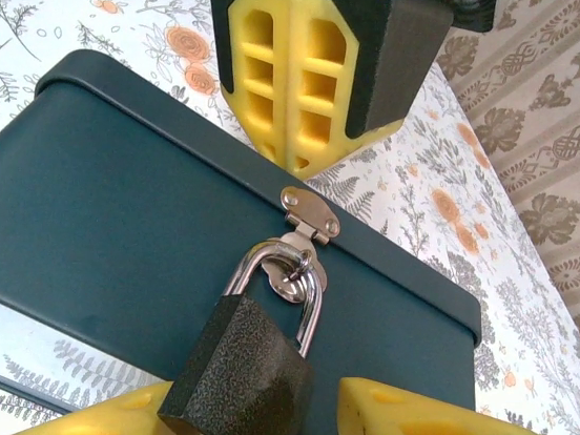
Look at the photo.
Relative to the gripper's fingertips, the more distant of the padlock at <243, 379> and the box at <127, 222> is the box.
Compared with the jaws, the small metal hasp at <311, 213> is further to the right in the image.
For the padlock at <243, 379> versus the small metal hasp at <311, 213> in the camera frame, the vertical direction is down.
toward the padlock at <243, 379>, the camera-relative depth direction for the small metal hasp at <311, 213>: closer
